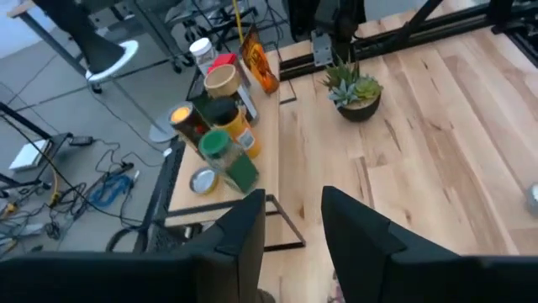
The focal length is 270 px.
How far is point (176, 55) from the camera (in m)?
2.707
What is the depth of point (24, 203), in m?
2.279
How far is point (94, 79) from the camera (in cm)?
169.4
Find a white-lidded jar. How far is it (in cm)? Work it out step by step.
Location: (204, 53)
Edges: (196, 61), (214, 49)
Size in the image = sqrt((214 - 196)**2 + (61 - 49)**2) = 22 px
Physical size ~ 4.6 cm
Distance = focal length * physical size / size in the image = 270 * 4.6 / 22 = 56.5 cm
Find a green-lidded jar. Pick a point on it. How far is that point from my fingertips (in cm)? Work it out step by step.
Where the fingertips would meet: pixel (296, 202), depth ~ 11.0 cm
Green-lidded jar: pixel (227, 158), depth ~ 36.6 cm
Ahead = object depth - fingertip depth = 36.6 - 11.0 = 25.6 cm
Right of the fingertips ~ -6.9 cm
Down from the fingertips ~ -1.3 cm
Straight-line distance = sqrt(ahead**2 + right**2 + down**2) = sqrt(25.6**2 + (-6.9)**2 + (-1.3)**2) = 26.5 cm
